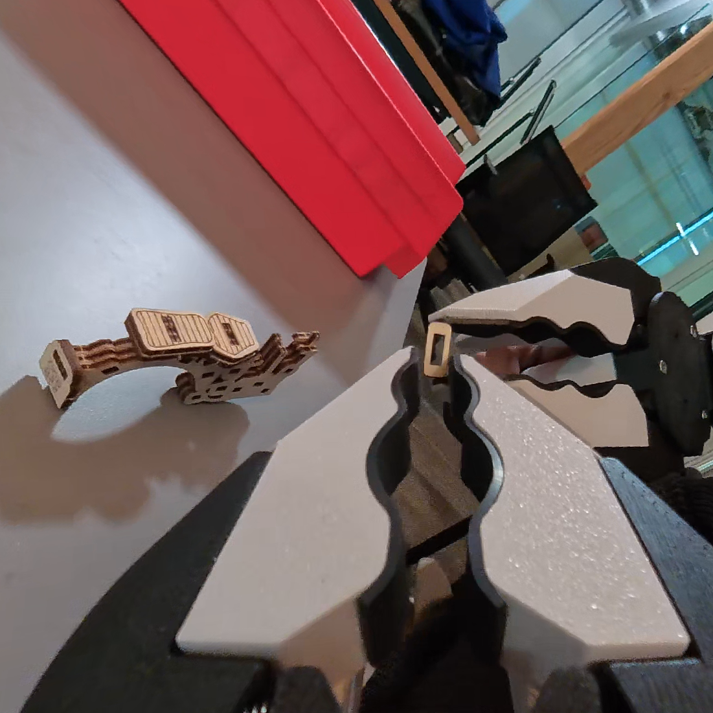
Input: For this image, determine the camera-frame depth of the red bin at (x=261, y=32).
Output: About 366 mm.
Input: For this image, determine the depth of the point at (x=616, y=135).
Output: About 2517 mm.
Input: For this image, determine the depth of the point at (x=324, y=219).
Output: About 415 mm.
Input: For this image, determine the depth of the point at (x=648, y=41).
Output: About 4841 mm.
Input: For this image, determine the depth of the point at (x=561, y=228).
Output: About 2490 mm.
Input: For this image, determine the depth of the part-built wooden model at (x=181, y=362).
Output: About 185 mm.
